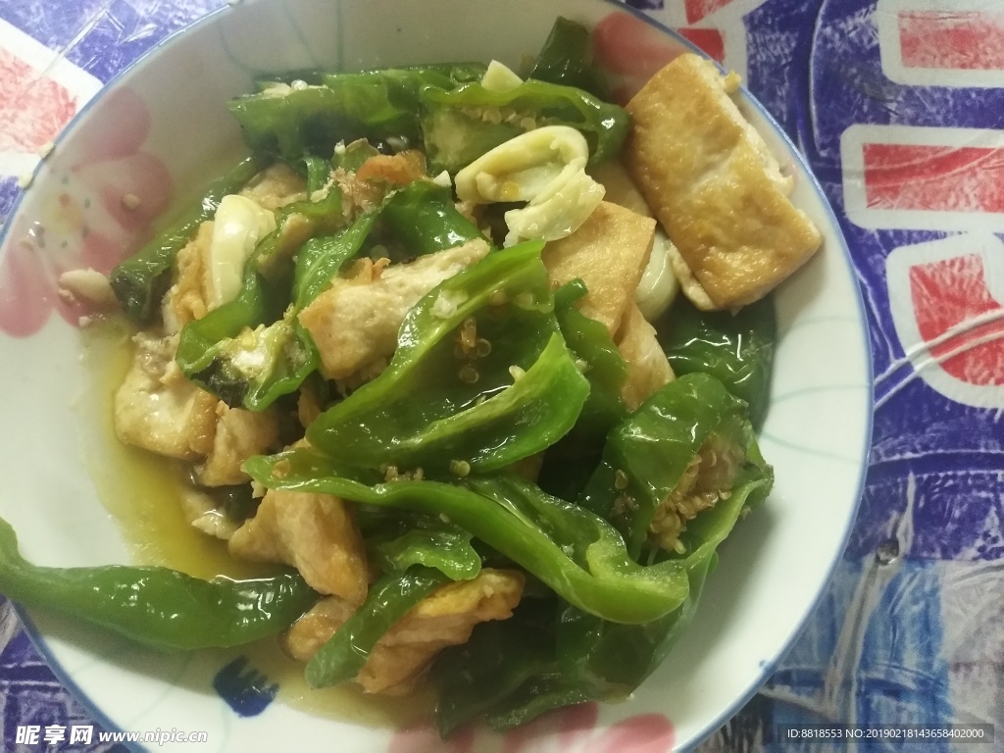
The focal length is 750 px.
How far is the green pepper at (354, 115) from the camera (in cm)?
24.8
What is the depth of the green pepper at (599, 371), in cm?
23.0
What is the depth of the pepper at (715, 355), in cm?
23.6
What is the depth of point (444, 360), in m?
0.201
